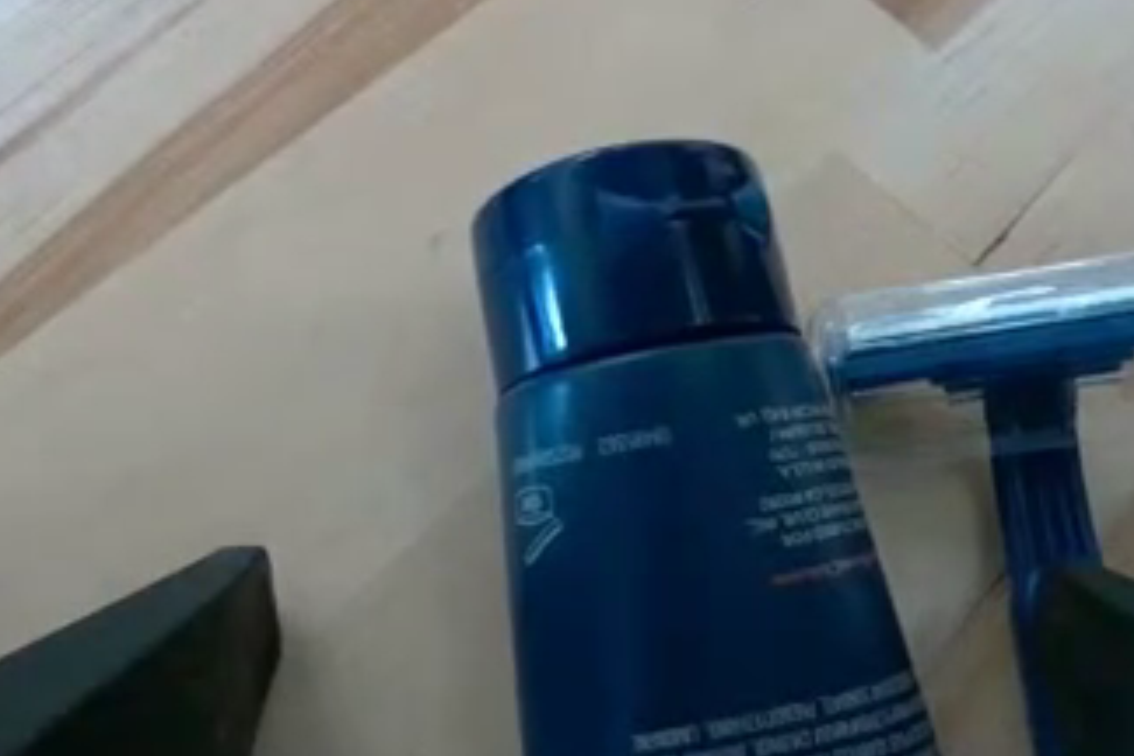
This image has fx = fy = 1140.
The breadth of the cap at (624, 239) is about 1.7 cm.
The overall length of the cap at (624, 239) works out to 2.5 cm.
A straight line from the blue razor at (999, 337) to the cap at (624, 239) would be 4.1 cm long.
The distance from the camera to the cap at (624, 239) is 9.1 cm.
